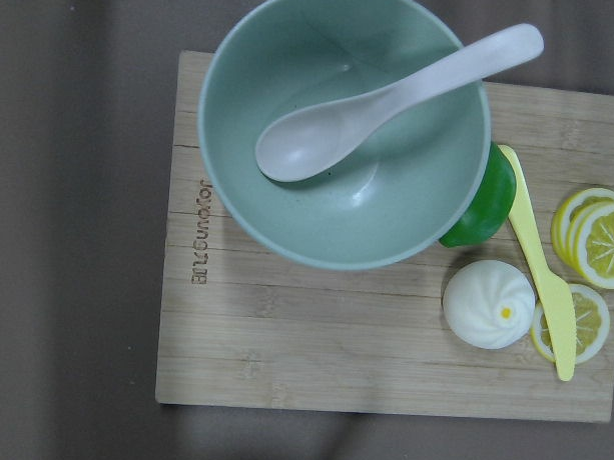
So how far away from us is the cutting board at pixel (315, 342) in this picture? Use cm.
31.9 centimetres
Give me the direct distance from the green bowl at pixel (294, 72) to the cutting board at pixel (315, 342). Use cm.
17.7 centimetres
Now find how far the spot at pixel (85, 97) is from the spot at pixel (455, 257). Use cm.
27.9 centimetres
what's the real distance the spot at pixel (409, 377) to the spot at pixel (395, 62)
Use cm.
21.0 centimetres
